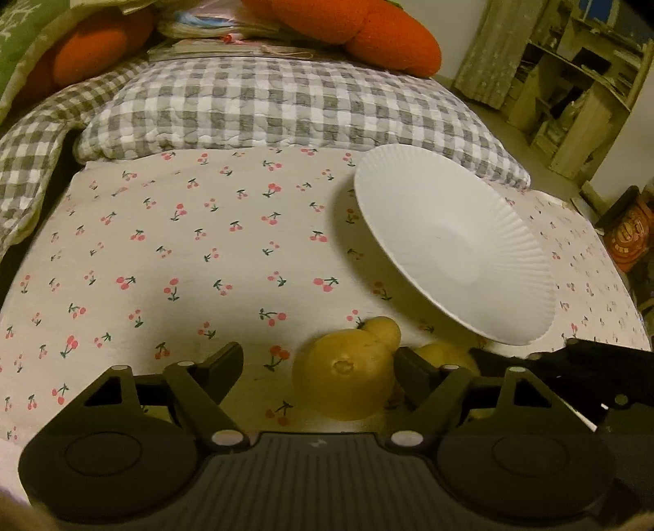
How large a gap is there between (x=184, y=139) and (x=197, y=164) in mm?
40

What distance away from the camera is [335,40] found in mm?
325

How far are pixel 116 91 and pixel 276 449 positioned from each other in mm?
518

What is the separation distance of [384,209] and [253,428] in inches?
7.17

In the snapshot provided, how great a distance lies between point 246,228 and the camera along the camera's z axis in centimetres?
24.3

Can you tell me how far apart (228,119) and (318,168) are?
111 millimetres

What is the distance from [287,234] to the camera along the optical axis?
246 millimetres

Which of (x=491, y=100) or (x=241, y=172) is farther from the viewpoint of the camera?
(x=491, y=100)

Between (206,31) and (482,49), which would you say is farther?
(482,49)

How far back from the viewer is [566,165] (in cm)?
133.7

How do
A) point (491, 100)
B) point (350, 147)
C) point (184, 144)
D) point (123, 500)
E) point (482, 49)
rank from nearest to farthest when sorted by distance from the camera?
1. point (123, 500)
2. point (184, 144)
3. point (350, 147)
4. point (482, 49)
5. point (491, 100)

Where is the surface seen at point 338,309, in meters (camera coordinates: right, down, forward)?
(0.015, 0.021, 0.213)

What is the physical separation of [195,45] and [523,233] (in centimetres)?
50.5

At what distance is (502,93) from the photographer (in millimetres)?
1617

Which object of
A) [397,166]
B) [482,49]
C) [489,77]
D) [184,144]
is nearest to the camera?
[397,166]

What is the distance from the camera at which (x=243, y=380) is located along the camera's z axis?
6.87 inches

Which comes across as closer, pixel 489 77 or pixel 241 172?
pixel 241 172

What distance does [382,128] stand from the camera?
31.3 centimetres

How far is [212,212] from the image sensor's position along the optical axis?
249mm

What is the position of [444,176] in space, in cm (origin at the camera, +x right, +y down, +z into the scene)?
(13.1, -10.6, 28.2)

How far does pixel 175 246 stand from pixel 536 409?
0.244 metres

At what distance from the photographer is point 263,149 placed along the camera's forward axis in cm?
29.6

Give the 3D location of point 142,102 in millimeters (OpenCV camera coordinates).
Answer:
(-190, -192, 248)
